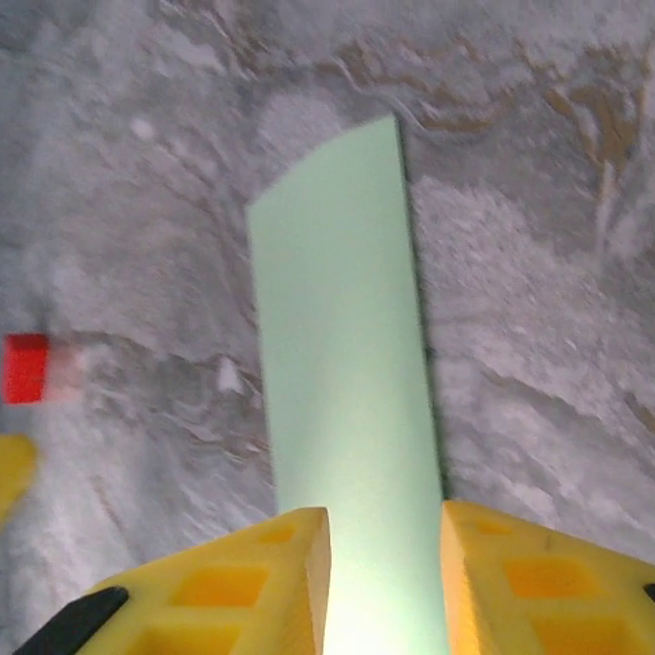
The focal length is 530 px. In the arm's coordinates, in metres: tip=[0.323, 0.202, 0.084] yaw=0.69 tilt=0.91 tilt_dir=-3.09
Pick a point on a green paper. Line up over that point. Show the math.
Green paper: at (352, 430)
Going straight down, the gripper lands at: (569, 468)
Offset right in the image ≈ -0.084 m
Offset up in the image ≈ 0.003 m
Image right, in the arm's axes = (cos(yaw), sin(yaw)) = (cos(0.69), sin(0.69)) = (0.771, 0.637)
Image up, in the arm's axes = (-sin(yaw), cos(yaw)) = (-0.637, 0.771)
Move = offset right · image right + offset up · image up = -0.084 · (0.771, 0.637) + 0.003 · (-0.637, 0.771) = (-0.067, -0.051) m
Goal = tip + move = (0.323, 0.202) + (-0.067, -0.051) = (0.256, 0.151) m
Distance to move = √((-0.067)² + (-0.051)²) = 0.084 m
Lined up to begin with (within 0.02 m)? 0.084 ≥ 0.02, so no
